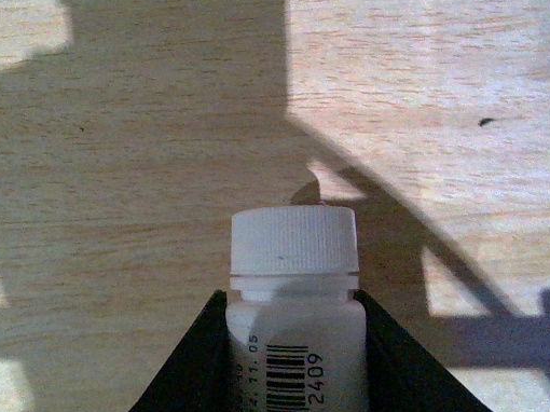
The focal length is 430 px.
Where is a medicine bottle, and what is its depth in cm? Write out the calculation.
Pixel: (296, 365)
Endpoints: (230, 336), (365, 335)
Size in the image = √((365 − 230)² + (336 − 335)²) = 135 px
True size ≈ 2.6 cm
Distance = focal length × true size ÷ size in the image = 430 × 2.6 ÷ 135 = 8.3 cm
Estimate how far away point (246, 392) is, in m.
0.079
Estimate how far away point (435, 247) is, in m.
0.111
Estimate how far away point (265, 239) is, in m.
0.085
